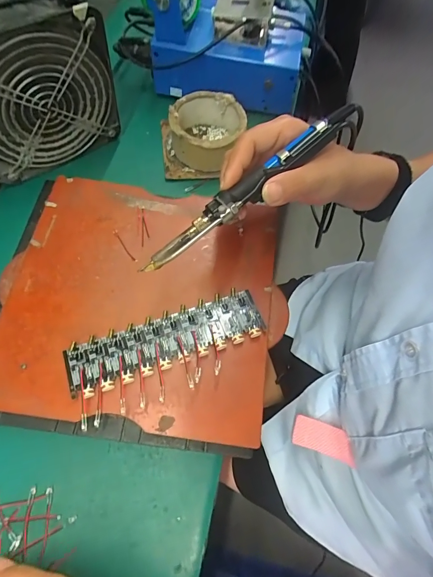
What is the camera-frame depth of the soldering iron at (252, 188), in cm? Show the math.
Opposite edges: (151, 257), (361, 125)
True span parallel to the image plane ≈ 19.1 cm
Span in pixels = √((361 - 151)² + (257 - 125)²) = 248 px
Focal length ≈ 360 px
Distance = focal length · true span / span in pixels = 360 · 19.1 / 248 = 27.7 cm
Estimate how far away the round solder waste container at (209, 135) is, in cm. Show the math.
Opposite edges: (204, 91), (204, 179)
True span parallel to the image plane ≈ 10.5 cm
Span in pixels = 179 - 91 = 88 px
Distance = focal length · true span / span in pixels = 360 · 10.5 / 88 = 43.0 cm
